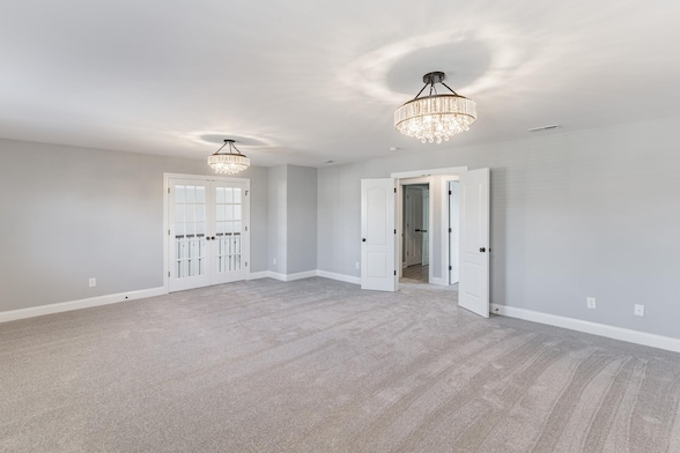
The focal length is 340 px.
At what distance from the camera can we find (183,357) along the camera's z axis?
3.34 meters

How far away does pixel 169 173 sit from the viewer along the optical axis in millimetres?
5945

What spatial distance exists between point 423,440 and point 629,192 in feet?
12.1

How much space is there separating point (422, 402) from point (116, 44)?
125 inches

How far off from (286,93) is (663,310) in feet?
14.7

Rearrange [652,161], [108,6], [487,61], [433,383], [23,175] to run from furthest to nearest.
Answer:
1. [23,175]
2. [652,161]
3. [433,383]
4. [487,61]
5. [108,6]

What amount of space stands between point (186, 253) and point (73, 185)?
2.03 m

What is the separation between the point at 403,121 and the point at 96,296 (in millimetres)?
5303

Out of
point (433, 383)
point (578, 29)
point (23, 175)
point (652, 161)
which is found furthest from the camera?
point (23, 175)

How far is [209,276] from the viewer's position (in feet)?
21.6

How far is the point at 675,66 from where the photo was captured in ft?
8.05

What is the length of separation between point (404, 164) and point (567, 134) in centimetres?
241

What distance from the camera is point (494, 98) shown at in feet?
10.1

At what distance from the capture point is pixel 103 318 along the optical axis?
452 centimetres

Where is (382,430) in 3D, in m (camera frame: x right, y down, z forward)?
(0.28, 1.37, 2.26)

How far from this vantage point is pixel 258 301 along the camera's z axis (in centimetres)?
548

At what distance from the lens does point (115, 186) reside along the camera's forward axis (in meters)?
5.33

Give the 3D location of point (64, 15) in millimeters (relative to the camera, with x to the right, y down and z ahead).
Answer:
(-1404, -1071, 1709)

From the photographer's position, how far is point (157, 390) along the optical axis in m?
2.73

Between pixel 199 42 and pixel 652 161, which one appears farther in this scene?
pixel 652 161

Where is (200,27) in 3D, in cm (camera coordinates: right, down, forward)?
(-76, -108, 185)

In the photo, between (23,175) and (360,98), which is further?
(23,175)

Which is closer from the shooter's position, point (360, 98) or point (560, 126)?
point (360, 98)
